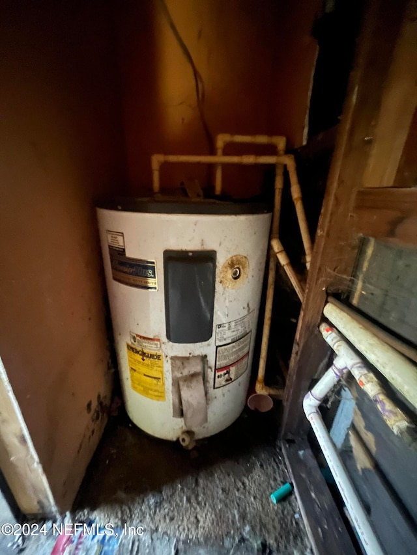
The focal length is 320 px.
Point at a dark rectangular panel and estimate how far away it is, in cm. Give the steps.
Position in the image: (189, 295)
Endpoints: (188, 342), (189, 251)
Span in the image = √((189 − 188)² + (342 − 251)²) = 91 px
Physical span ≈ 27.5 cm
Depth = focal length × physical span ÷ span in the image = 320 × 27.5 ÷ 91 = 96.7 cm
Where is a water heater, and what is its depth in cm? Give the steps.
Position in the image: (183, 308)
Endpoints: (181, 201), (187, 433)
Span in the image = √((187 − 181)² + (433 − 201)²) = 232 px
Physical span ≈ 74.7 cm
Depth = focal length × physical span ÷ span in the image = 320 × 74.7 ÷ 232 = 103.0 cm
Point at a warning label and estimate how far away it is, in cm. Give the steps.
Position in the image: (146, 372)
Endpoints: (128, 343), (158, 400)
Span in the image = √((158 − 128)² + (400 − 343)²) = 64 px
Physical span ≈ 22.8 cm
Depth = focal length × physical span ÷ span in the image = 320 × 22.8 ÷ 64 = 114.0 cm
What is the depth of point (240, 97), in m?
1.312
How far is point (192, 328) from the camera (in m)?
1.011
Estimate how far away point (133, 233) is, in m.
0.932
